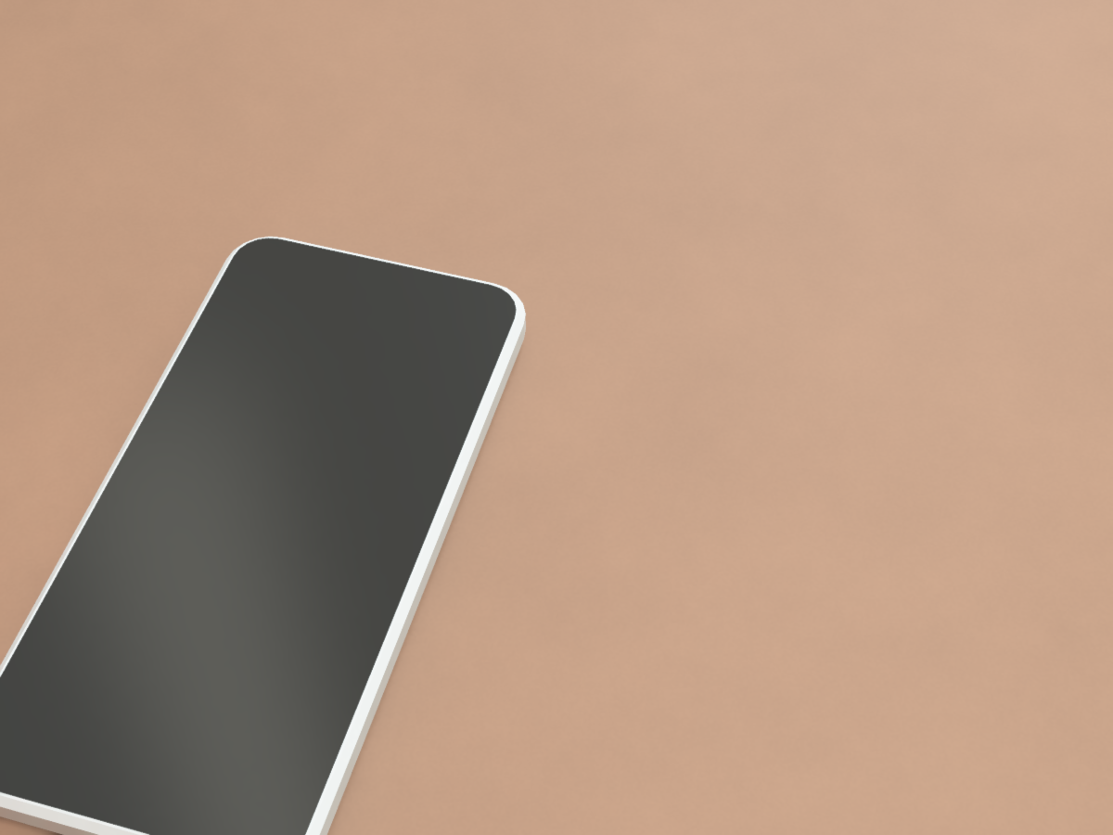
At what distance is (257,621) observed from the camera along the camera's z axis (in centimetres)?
34.3

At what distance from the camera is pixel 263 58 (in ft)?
1.504

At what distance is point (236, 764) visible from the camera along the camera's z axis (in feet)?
1.062

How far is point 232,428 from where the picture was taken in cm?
37.2

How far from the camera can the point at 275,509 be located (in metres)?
0.359

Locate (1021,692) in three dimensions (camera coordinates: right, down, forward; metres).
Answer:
(0.091, 0.054, 0.343)

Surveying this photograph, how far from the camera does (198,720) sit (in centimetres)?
32.9

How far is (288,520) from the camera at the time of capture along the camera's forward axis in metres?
0.358

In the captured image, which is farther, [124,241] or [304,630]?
[124,241]

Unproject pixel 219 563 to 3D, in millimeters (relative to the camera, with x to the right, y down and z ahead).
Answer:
(-68, 29, 351)

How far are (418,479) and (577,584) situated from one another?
0.131ft

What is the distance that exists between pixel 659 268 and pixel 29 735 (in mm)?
177

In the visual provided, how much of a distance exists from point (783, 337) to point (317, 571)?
0.122 meters

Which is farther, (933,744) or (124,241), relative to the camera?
(124,241)

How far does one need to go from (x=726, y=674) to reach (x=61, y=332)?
0.172m

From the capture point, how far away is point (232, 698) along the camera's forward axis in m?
0.332

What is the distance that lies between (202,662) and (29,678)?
0.033 meters

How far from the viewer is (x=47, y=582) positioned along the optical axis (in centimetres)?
35.0

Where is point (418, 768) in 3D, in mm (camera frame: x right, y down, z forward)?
(-26, 67, 332)

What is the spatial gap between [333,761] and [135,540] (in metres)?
0.066
